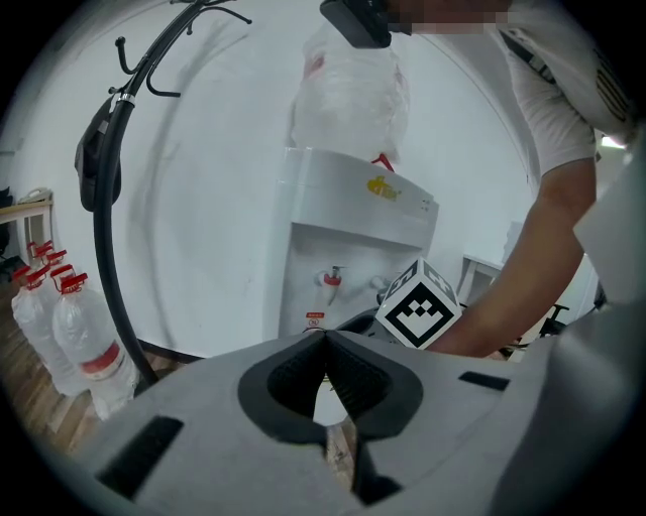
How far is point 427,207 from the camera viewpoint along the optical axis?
269 millimetres

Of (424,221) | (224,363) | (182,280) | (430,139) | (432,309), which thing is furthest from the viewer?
(430,139)

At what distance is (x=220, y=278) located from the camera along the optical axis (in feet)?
1.337

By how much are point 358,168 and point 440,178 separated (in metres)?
0.541

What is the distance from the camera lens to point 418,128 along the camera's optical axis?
0.422 meters

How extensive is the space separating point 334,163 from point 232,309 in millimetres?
495

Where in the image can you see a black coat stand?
[106, 202]

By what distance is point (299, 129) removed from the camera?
0.313m

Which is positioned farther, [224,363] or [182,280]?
[182,280]

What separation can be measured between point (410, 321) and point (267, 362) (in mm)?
153

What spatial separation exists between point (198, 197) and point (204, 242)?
133mm

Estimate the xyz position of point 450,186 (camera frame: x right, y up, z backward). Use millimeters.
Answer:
(543, 300, -505)

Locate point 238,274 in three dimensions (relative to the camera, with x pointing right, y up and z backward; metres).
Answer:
(-0.250, -0.052, -0.415)

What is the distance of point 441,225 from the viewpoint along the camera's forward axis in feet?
1.730

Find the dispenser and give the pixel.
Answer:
(354,252)

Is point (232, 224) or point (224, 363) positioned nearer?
point (224, 363)

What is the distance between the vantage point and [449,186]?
50.3 cm

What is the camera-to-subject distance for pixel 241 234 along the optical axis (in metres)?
0.393

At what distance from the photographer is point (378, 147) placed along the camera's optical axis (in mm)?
349
